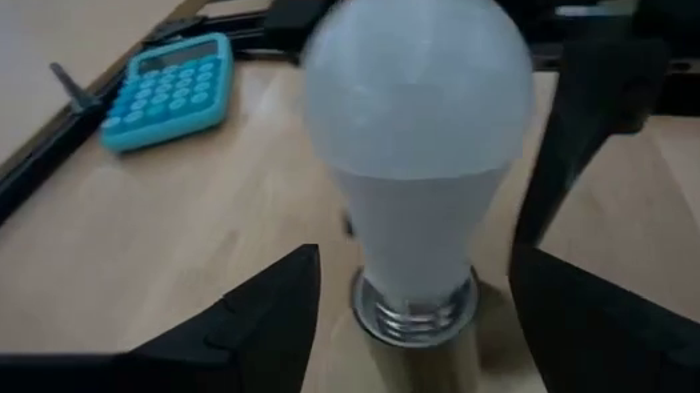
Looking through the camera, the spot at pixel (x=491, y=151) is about 7.9 cm away.
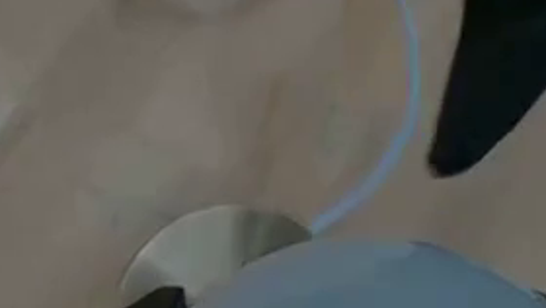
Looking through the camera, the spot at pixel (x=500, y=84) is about 12.2 cm away.
